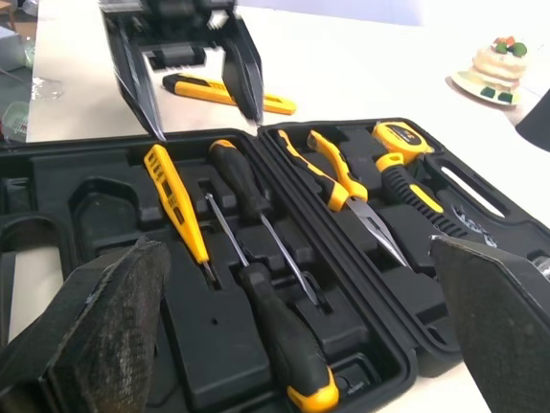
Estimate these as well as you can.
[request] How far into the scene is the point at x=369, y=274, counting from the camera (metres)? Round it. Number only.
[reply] 0.22
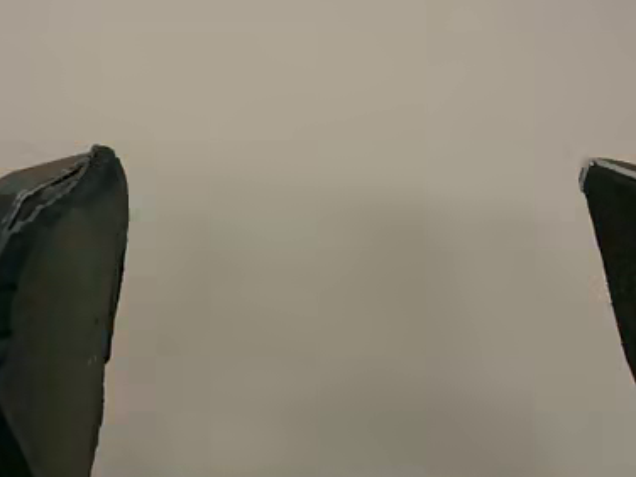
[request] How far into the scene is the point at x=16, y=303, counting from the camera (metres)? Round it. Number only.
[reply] 0.06
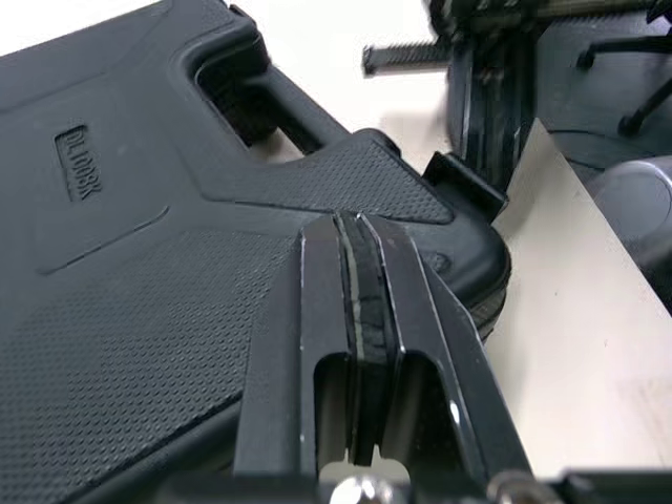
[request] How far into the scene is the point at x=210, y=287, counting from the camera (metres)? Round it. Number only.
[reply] 0.11
